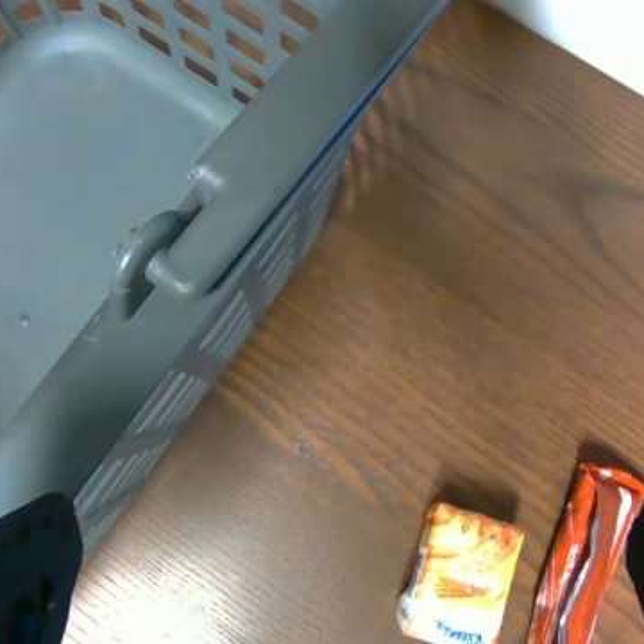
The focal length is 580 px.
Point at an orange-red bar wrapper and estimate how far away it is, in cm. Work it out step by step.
Location: (609, 494)
Opposite edges: (553, 549), (614, 570)
Apparent span = √((614 - 553)² + (570 - 549)²) = 65 px
True span ≈ 3.7 cm
Depth = focal length × true span / apparent span = 580 × 3.7 / 65 = 33.0 cm
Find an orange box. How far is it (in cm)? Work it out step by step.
Location: (449, 610)
Opposite edges: (418, 567), (506, 595)
Apparent span = √((506 - 418)² + (595 - 567)²) = 92 px
True span ≈ 5.2 cm
Depth = focal length × true span / apparent span = 580 × 5.2 / 92 = 32.8 cm
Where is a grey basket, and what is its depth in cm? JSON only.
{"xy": [49, 215], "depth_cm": 37.6}
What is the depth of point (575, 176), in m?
0.412
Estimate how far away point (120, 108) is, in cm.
39.5
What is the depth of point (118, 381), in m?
0.158
